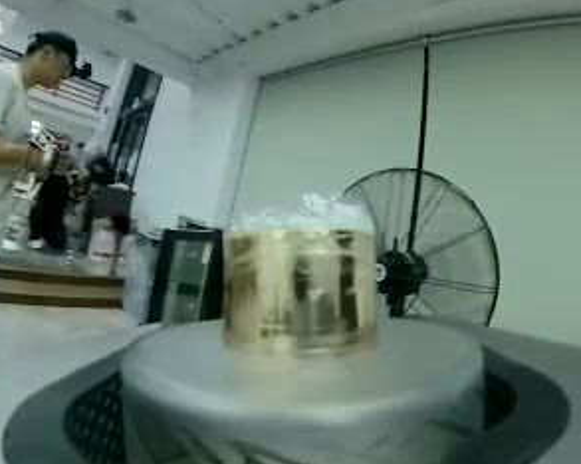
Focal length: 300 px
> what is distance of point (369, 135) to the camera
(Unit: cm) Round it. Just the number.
207
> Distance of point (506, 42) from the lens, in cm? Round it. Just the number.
140
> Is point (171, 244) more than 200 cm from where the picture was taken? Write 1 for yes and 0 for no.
0
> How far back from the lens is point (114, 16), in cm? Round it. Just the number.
250
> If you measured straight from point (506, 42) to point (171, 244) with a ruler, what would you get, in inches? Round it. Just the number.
88
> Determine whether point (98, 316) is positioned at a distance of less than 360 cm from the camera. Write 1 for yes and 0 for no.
1
